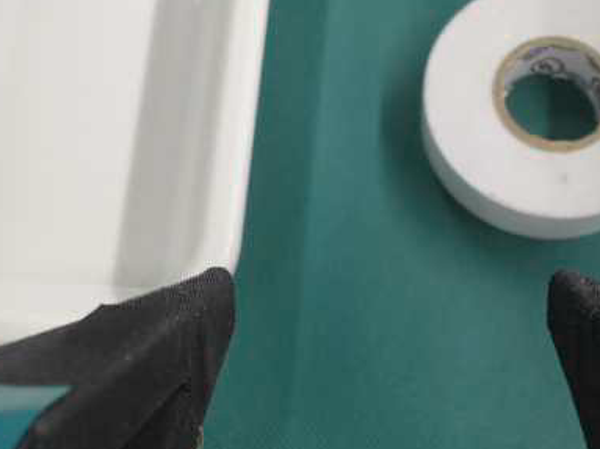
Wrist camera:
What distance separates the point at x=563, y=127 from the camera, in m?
Approximately 0.296 metres.
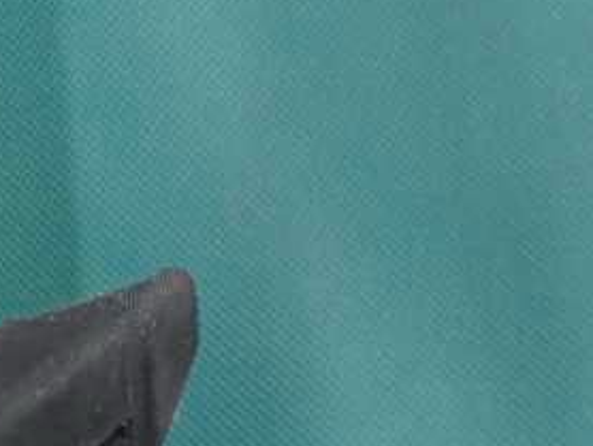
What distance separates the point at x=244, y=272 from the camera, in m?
Approximately 0.250 metres.
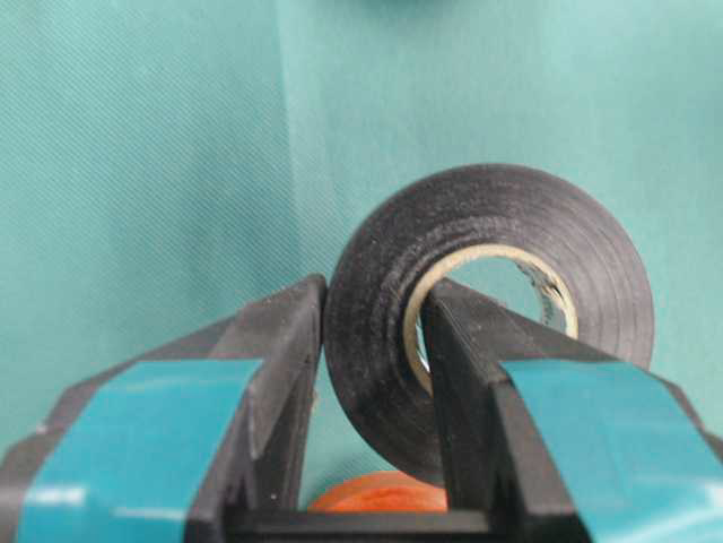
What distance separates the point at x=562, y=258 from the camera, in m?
Approximately 0.136 metres.
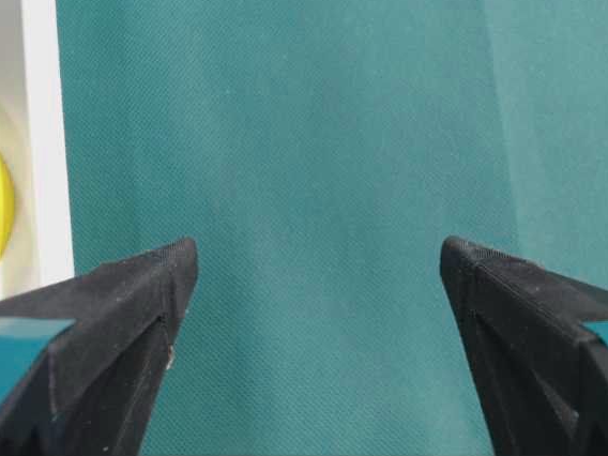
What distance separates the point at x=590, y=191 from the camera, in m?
Approximately 0.247 metres.
